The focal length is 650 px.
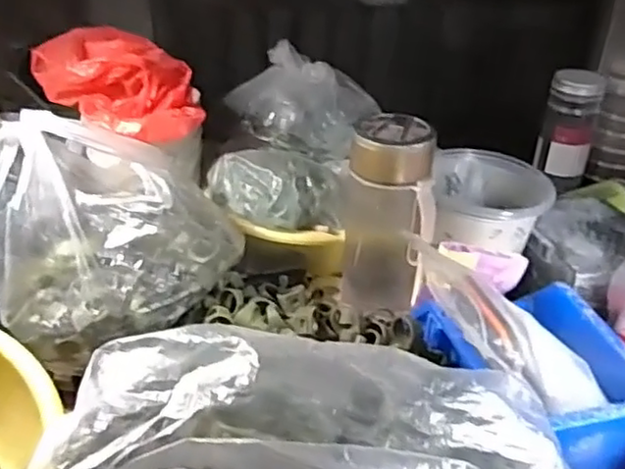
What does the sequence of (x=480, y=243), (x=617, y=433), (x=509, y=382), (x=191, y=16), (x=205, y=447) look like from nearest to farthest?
(x=205, y=447)
(x=509, y=382)
(x=617, y=433)
(x=480, y=243)
(x=191, y=16)

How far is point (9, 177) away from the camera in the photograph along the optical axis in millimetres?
497

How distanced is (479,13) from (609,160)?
1.844 feet

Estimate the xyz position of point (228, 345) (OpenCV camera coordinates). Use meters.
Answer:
(-0.049, 0.065, 0.381)

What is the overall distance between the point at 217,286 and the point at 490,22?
0.954 m

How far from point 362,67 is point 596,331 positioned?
922 mm

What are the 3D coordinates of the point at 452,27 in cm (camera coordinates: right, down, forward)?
(26.9, -39.7, 127.3)

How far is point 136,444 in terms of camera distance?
13.97 inches

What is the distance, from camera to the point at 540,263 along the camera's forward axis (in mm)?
596

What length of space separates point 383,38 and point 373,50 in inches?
1.32

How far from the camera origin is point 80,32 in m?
0.619

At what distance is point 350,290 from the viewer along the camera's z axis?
1.943ft

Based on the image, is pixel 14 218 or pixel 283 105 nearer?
pixel 14 218

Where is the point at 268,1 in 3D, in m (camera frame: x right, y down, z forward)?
(-0.086, -0.454, 1.273)

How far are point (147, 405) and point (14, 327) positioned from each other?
17.2 cm

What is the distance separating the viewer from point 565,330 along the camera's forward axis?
533mm

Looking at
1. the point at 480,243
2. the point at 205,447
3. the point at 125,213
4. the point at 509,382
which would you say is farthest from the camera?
the point at 480,243

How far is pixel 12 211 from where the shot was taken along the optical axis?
0.475 m

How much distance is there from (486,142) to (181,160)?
0.869 m

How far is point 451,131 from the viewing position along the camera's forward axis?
4.371 feet

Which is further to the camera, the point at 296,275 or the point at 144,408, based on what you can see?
the point at 296,275

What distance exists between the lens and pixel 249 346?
379mm

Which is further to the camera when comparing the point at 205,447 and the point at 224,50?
the point at 224,50
